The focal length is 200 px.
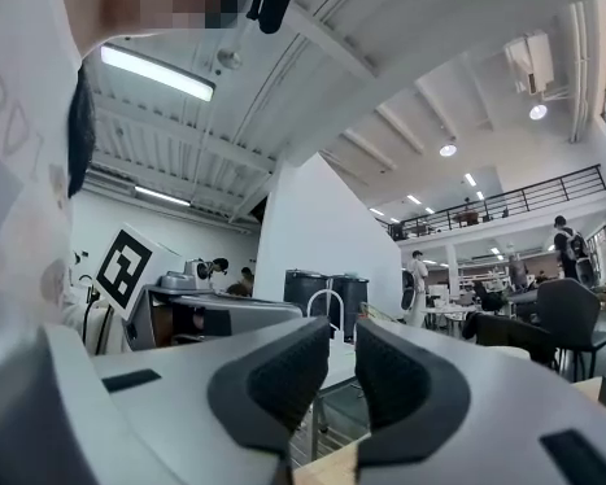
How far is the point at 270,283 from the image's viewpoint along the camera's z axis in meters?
2.073

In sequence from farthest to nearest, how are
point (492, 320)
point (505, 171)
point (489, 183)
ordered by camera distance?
point (489, 183) > point (505, 171) > point (492, 320)

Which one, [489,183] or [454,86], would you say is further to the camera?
[489,183]

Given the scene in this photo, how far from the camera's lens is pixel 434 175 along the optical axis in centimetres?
557.0

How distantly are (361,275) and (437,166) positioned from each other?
5.156 metres

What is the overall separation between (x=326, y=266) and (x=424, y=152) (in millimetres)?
6049

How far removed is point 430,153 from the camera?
18.392ft

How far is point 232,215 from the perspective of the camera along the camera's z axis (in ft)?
14.479

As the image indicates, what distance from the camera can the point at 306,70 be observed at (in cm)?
133.4

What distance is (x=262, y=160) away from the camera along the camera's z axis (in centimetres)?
262.3

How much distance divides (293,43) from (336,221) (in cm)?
278.8

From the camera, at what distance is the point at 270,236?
6.987 ft

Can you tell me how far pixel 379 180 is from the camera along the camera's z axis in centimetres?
740.2

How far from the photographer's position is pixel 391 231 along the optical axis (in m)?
6.989

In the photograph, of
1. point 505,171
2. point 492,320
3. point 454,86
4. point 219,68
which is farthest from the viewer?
point 505,171

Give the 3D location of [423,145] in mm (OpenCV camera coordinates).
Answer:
(4066, -3305, 5373)

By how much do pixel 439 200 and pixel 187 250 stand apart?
853.2 centimetres

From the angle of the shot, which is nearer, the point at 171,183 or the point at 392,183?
the point at 171,183

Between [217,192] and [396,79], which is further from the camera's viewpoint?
[217,192]

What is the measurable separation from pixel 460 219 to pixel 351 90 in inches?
228.71

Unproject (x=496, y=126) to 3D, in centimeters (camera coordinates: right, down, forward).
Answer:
(562.0, -338.5, 342.6)

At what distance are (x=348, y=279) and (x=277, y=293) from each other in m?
1.235

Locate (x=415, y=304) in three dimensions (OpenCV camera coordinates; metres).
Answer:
(2.011, 1.182, 3.155)
